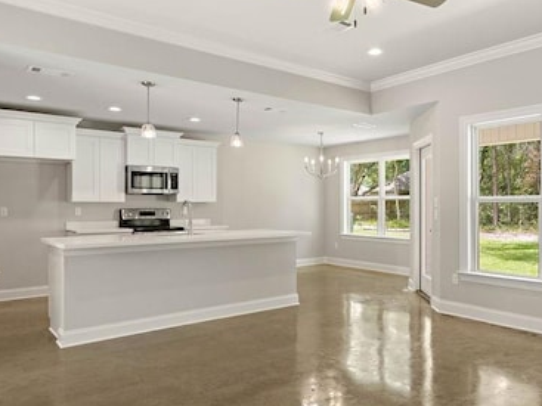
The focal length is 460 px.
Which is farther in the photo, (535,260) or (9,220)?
(9,220)

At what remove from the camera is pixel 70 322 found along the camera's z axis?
4.39 metres

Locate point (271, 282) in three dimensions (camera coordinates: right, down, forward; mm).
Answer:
(19, 978, 5621)

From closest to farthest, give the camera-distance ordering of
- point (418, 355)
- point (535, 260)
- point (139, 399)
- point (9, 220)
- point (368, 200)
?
point (139, 399) → point (418, 355) → point (535, 260) → point (9, 220) → point (368, 200)

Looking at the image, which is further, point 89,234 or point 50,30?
point 89,234

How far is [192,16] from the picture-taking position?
4.12 meters

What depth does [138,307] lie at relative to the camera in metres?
4.75

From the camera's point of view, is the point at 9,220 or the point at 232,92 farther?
the point at 9,220

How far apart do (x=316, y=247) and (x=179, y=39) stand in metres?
5.98

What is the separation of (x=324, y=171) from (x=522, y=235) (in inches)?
219

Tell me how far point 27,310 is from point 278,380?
3963mm

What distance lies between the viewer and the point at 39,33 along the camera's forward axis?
13.0ft

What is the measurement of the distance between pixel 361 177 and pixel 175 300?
5.21 meters

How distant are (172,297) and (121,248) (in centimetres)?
76

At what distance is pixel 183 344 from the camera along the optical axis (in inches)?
168

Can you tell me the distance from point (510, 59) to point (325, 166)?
18.1 ft

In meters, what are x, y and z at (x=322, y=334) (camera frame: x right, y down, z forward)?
(0.52, 1.29, 4.43)

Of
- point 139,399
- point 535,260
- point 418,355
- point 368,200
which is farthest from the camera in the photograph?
point 368,200

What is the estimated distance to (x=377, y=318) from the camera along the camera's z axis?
16.3 ft

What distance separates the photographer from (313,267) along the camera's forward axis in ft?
29.8

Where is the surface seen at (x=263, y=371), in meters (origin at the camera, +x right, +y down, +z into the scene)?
(-0.05, 1.29, 3.49)

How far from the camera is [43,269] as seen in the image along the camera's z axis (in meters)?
6.91

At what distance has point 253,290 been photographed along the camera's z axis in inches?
216
